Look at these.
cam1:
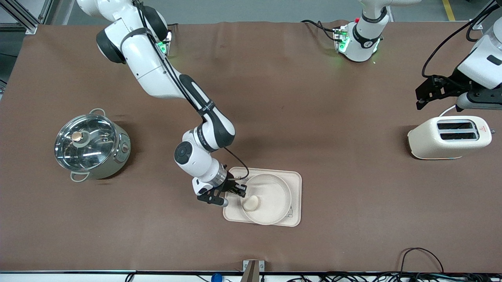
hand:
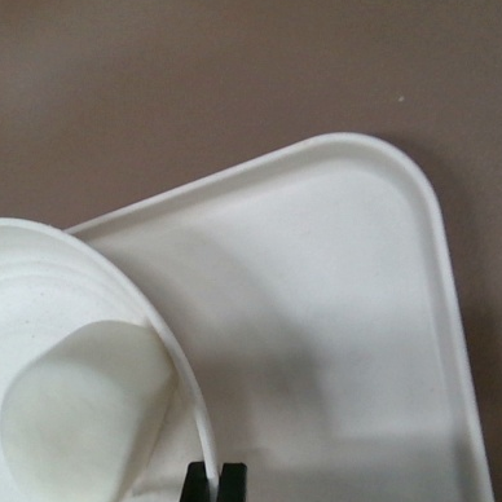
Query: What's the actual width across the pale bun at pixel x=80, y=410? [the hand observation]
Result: It's about 5.6 cm across.
